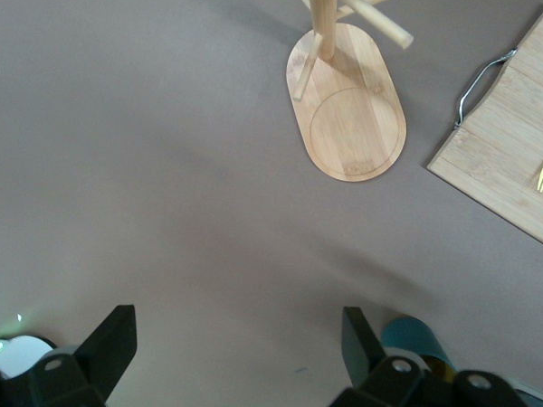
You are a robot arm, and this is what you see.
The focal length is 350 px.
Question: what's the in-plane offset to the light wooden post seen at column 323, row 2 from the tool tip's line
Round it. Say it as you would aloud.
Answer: right by six centimetres, up by twenty-one centimetres

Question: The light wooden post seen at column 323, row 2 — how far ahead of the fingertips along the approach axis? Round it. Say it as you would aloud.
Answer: fifteen centimetres

